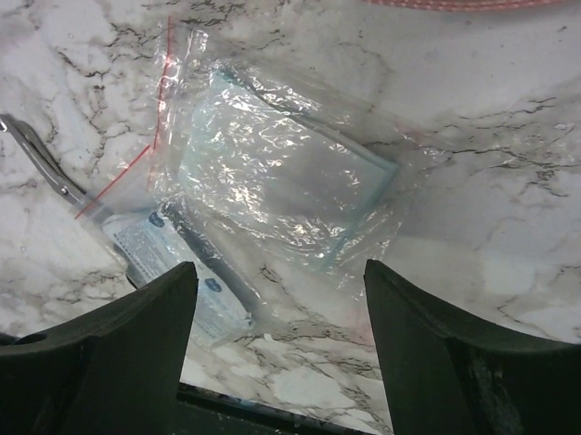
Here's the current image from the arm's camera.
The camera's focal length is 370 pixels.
Input: Does the camera see the spot at pixel 50,337 from a shorter distance than the spot at pixel 250,398?
Output: yep
Input: In this photo, does the spot at pixel 209,304 lie less than 29 centimeters from the point the shot was taken from?
Output: yep
Input: Say the depth of the spot at pixel 569,249. In centimeters, please.
Output: 14.4 centimeters
Input: Camera-to-spot at pixel 192,40 range (centimeters)?
Output: 15.8 centimeters
Input: Estimate the camera's range to the spot at pixel 277,418. In centimeters, please.
Output: 28.6 centimeters
Input: From the camera's point of view, is the spot at pixel 466,55 more than 10 centimeters away?
Output: yep
